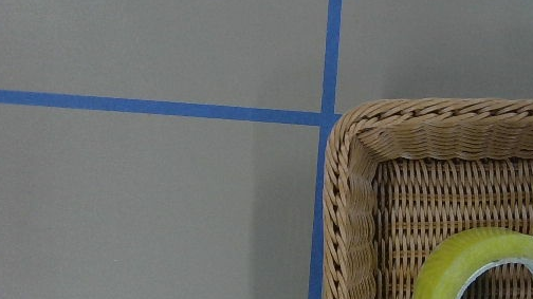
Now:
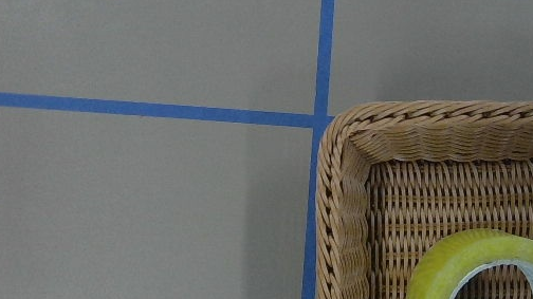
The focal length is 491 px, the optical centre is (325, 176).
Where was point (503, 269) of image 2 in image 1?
[510, 268]
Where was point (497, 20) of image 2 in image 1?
[505, 18]
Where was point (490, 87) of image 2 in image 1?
[497, 85]
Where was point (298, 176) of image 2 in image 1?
[305, 174]
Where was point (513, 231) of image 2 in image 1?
[520, 230]
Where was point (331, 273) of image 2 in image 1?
[338, 270]
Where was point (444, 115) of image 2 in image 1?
[452, 113]
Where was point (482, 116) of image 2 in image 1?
[490, 114]
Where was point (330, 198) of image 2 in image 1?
[337, 195]
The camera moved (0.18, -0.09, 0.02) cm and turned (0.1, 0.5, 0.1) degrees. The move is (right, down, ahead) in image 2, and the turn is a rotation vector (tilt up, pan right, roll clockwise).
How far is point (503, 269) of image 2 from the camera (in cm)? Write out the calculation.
In image 1: (510, 268)
Lens distortion: small
Corrected for the turn = (510, 268) rotated by (-0.1, -0.5, -0.1) degrees = (505, 268)
Shift in x = 505 - 503 = 2 px, too small to triangulate
Depth ~ 35.8 cm
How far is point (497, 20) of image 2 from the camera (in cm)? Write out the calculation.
In image 1: (505, 18)
Lens distortion: small
Corrected for the turn = (505, 18) rotated by (-0.1, -0.5, -0.1) degrees = (500, 19)
Shift in x = 500 - 497 = 3 px, too small to triangulate
Depth ~ 37.9 cm
